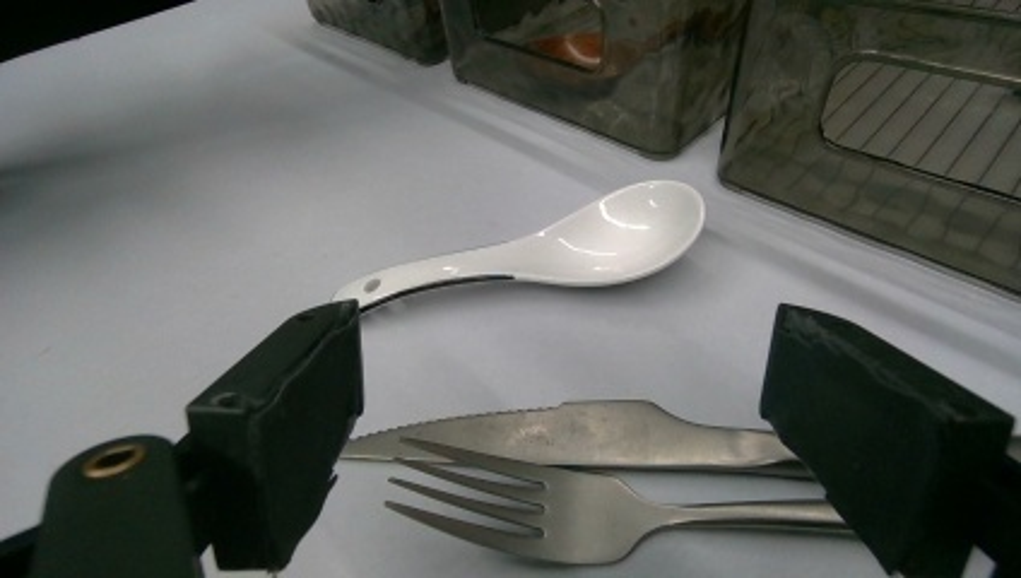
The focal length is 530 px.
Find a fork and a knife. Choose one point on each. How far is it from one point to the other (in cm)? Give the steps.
Fork: pixel (583, 516), depth ≈ 13.0 cm
Knife: pixel (579, 434), depth ≈ 14.5 cm
Difference across the image ≈ 1.6 cm
Depth difference = 14.5 - 13.0 = 1.5 cm
Straight-line distance = √(difference across the image² + depth difference²) = √(1.6² + 1.5²) = 2.2 cm
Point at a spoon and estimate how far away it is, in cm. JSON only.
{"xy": [624, 234], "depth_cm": 18.3}
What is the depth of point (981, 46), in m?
0.131
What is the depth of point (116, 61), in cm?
40.0
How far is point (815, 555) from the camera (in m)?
0.118
